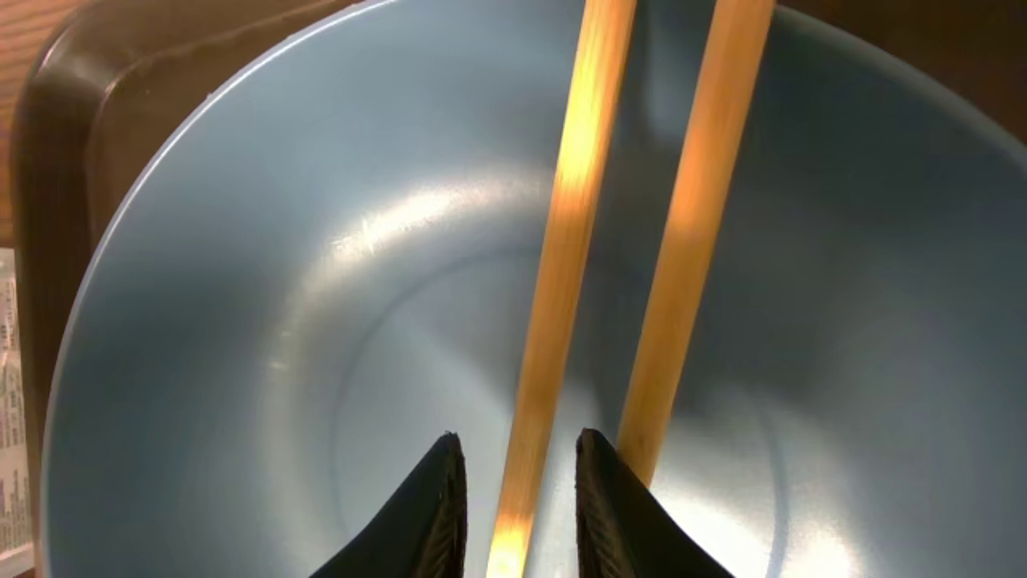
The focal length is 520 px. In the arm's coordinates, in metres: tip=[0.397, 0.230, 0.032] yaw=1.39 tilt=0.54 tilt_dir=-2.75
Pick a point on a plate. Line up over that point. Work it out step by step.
Plate: at (241, 321)
Where the gripper would land: (514, 471)
Error right in the image ≈ -0.080 m
Error up in the image ≈ 0.026 m
Image right, in the arm's axes = (cos(yaw), sin(yaw)) = (cos(1.39), sin(1.39)) = (0.180, 0.984)
Image up, in the arm's axes = (-sin(yaw), cos(yaw)) = (-0.984, 0.180)
Move = error right × image right + error up × image up = -0.080 × (0.180, 0.984) + 0.026 × (-0.984, 0.180) = (-0.040, -0.074) m
Goal = tip + move = (0.397, 0.230) + (-0.040, -0.074) = (0.357, 0.156) m
Length of the move = √((-0.040)² + (-0.074)²) = 0.084 m
Lined up already (within 0.02 m)? 0.084 ≥ 0.02, so no
